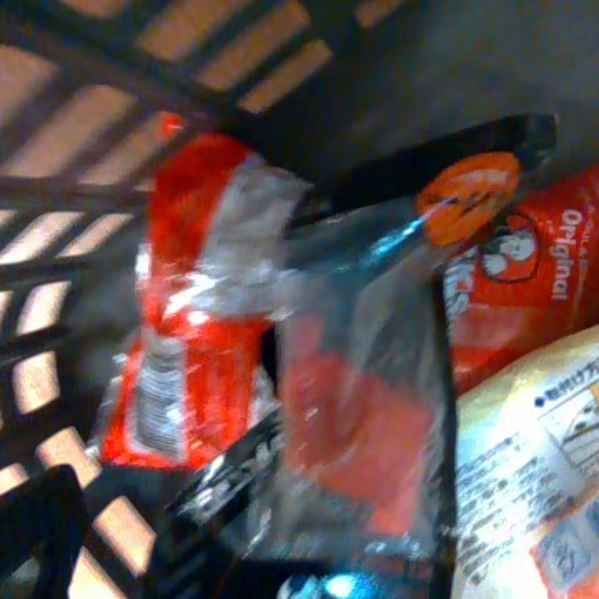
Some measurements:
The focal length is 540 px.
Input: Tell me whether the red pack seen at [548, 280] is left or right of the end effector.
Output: Right.
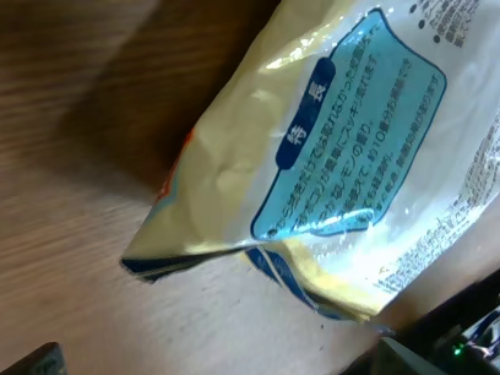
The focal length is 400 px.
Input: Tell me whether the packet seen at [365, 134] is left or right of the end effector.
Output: Right.
